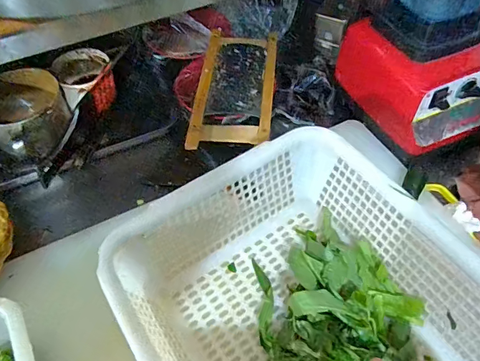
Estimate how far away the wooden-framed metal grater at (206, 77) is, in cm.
69.1
